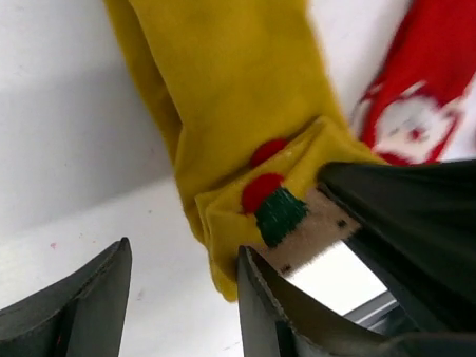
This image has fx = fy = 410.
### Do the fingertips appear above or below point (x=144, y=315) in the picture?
above

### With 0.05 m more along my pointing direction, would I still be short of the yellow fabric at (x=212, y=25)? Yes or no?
yes

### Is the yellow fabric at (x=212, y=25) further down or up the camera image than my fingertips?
up

